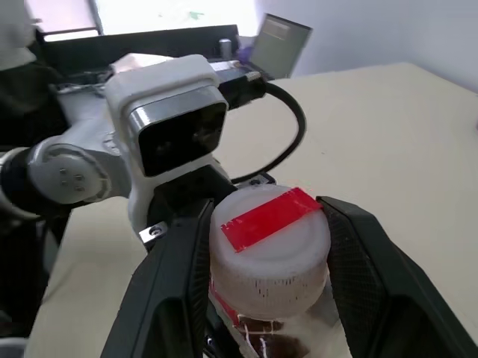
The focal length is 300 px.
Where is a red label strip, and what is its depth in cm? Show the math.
Location: (264, 220)
Edges: (228, 239), (309, 196)
Apparent span = sqrt((309 - 228)^2 + (239 - 196)^2) = 92 px
Real span: about 3.0 cm
Distance from the camera = focal length * real span / apparent span = 300 * 3.0 / 92 = 9.8 cm
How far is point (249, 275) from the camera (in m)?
0.080
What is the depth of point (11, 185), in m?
0.221
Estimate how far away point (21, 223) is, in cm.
25.9
